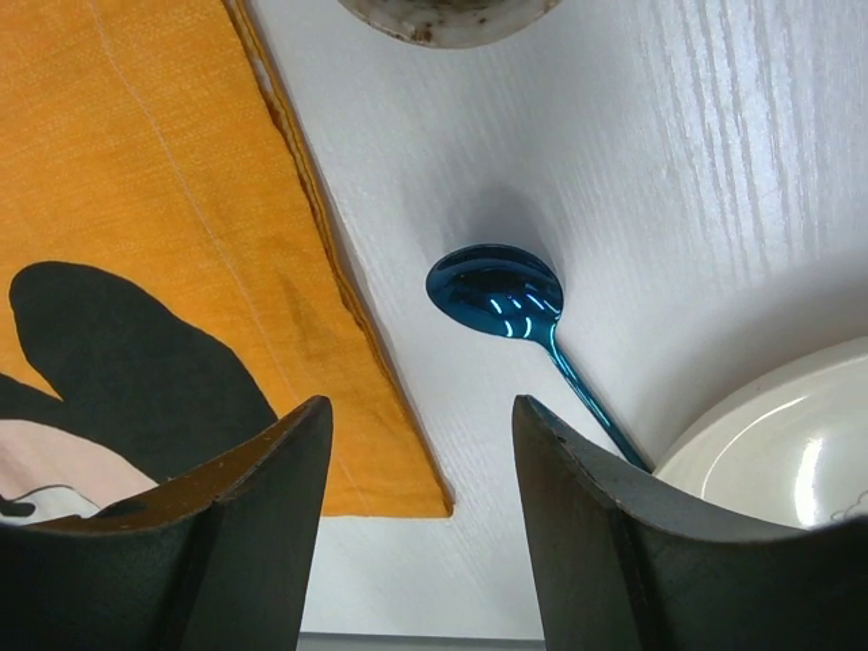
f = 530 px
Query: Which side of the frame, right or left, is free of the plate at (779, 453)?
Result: left
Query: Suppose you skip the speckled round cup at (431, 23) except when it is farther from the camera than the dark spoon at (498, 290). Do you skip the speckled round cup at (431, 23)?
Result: yes
